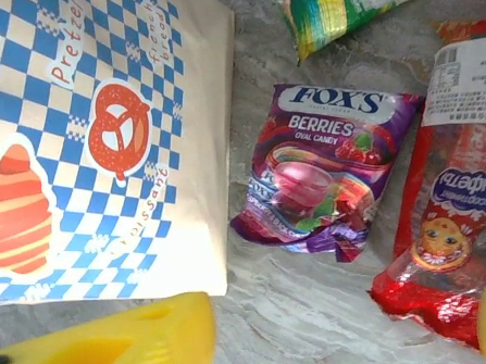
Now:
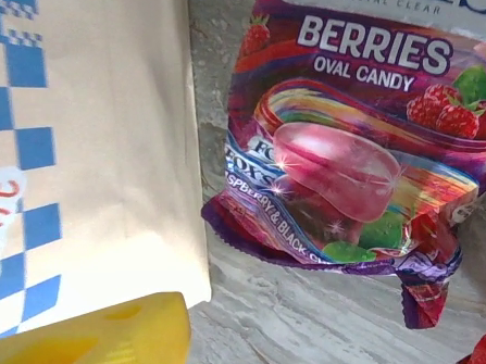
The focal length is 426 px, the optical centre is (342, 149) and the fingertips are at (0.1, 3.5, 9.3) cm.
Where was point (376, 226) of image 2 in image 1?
[320, 206]
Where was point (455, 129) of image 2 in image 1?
[354, 158]
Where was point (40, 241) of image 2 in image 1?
[169, 201]
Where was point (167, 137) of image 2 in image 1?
[217, 176]
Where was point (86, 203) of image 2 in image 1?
[184, 192]
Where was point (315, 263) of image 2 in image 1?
[292, 239]
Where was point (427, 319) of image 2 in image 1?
[347, 258]
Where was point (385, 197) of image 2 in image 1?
[325, 192]
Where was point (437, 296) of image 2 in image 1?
[352, 248]
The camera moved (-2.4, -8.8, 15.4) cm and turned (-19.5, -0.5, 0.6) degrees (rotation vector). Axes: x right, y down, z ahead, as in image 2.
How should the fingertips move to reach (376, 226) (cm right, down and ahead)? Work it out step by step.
Match in image 1: (320, 206)
Lens distortion: small
Without the rotation = (320, 206) rotated by (19.5, 0.5, -0.6) degrees = (323, 60)
Parallax in y = 60 - 226 = -166 px
Pixels from centre = 60 - 149 = -89 px
Depth = (focal length × move down - pixels from centre × move ahead) / parallax = (426 × (-8.8) - (-89) × 15.4) / (-166) = (-3748.8 - (-1370.6)) / (-166) = -2378.2 / (-166) = 14.3 cm
Right of the camera = (x - centre x) × depth / focal length = (376 - 342) × 14.3 / 426 = 1.1 cm
Down from the camera = (y - centre y) × depth / focal length = (226 - 149) × 14.3 / 426 = 2.6 cm
Offset = (right, down, depth) - fingertips = (1.1, 2.6, 14.3) - (0.1, 3.5, 9.3) = (1.0, -0.9, 5.0) cm
Between the fingers? no
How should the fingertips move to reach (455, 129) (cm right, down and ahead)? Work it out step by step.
Match in image 1: (354, 158)
Lens distortion: small
Without the rotation = (354, 158) rotated by (19.5, 0.5, -0.6) degrees = (358, 8)
Parallax in y = 8 - 129 = -121 px
Pixels from centre = 8 - 149 = -141 px
Depth = (focal length × move down - pixels from centre × move ahead) / parallax = (426 × (-8.8) - (-141) × 15.4) / (-121) = (-3748.8 - (-2171.4)) / (-121) = -1577.4 / (-121) = 13.0 cm
Right of the camera = (x - centre x) × depth / focal length = (455 - 342) × 13.0 / 426 = 3.4 cm
Down from the camera = (y - centre y) × depth / focal length = (129 - 149) × 13.0 / 426 = -0.6 cm
Offset = (right, down, depth) - fingertips = (3.4, -0.6, 13.0) - (0.1, 3.5, 9.3) = (3.3, -4.1, 3.7) cm
Between the fingers? no
